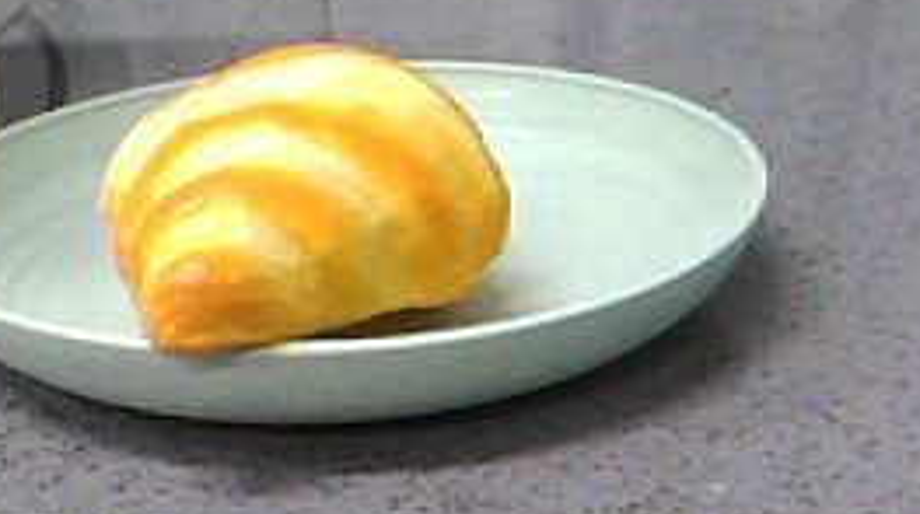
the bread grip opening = 3 in.
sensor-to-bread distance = 12 in.
